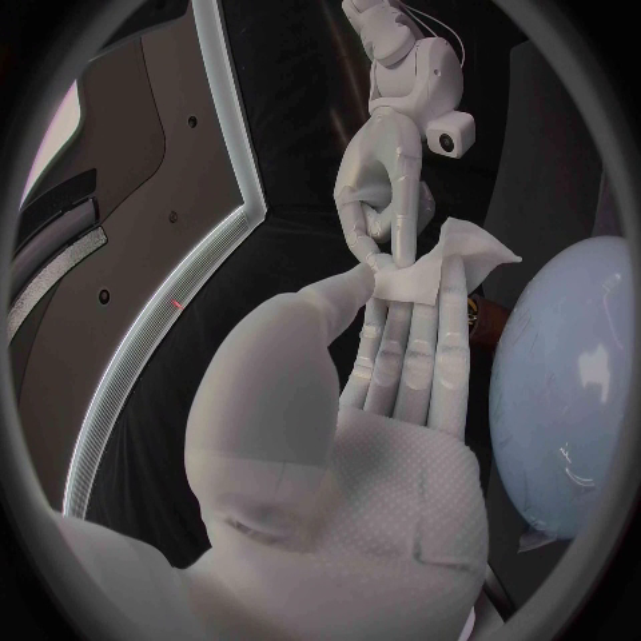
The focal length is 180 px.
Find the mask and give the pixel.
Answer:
(430,274)

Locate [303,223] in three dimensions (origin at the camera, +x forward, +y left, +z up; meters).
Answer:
(1.342, 0.146, 0.621)

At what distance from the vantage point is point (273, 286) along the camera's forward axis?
105.4 centimetres

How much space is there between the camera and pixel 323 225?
1.269 metres

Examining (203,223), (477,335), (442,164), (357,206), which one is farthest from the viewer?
(203,223)

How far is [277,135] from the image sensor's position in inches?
41.32

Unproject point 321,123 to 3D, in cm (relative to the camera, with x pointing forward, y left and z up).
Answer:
(87.4, 0.8, 99.4)

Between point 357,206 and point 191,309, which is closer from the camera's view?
point 357,206

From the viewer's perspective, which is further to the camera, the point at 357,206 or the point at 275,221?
the point at 275,221

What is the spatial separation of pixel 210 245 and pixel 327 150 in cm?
101.4

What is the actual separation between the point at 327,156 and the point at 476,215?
976mm

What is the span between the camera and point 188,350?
926 mm

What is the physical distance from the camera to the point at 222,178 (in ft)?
3.558

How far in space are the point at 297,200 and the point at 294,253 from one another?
1.562 ft

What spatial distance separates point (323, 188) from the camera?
1.187 m

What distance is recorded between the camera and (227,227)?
127.5cm

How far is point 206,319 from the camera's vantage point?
1.025 metres

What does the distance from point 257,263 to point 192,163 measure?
75.6 centimetres
